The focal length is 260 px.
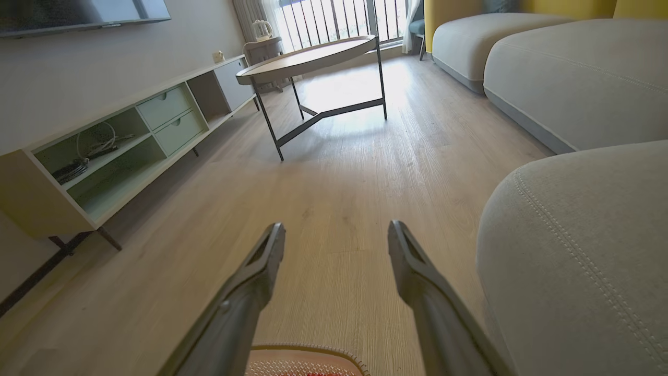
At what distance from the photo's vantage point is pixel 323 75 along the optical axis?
10.209ft

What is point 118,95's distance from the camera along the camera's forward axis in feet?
4.930

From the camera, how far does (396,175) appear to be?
3.456 feet

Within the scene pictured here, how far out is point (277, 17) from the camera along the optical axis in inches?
111.52

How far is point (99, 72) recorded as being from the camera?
1.410 metres

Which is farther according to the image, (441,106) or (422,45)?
(422,45)

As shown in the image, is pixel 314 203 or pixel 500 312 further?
pixel 314 203

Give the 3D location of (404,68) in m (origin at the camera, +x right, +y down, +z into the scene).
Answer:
(0.696, -1.148, 2.492)

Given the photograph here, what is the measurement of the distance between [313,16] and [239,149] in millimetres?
2167

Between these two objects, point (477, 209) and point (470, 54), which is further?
point (470, 54)

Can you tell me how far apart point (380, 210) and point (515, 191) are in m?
0.546

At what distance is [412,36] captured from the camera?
2.867 meters

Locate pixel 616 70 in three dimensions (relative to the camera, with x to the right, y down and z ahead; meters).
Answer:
(0.706, -0.290, 0.602)

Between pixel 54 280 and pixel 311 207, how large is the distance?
119.2 centimetres

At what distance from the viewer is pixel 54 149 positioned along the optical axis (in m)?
1.111

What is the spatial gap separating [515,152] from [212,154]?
178.5 cm

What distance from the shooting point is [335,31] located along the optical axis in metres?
3.106

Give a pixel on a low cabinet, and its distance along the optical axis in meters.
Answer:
(104, 151), 1.201 meters
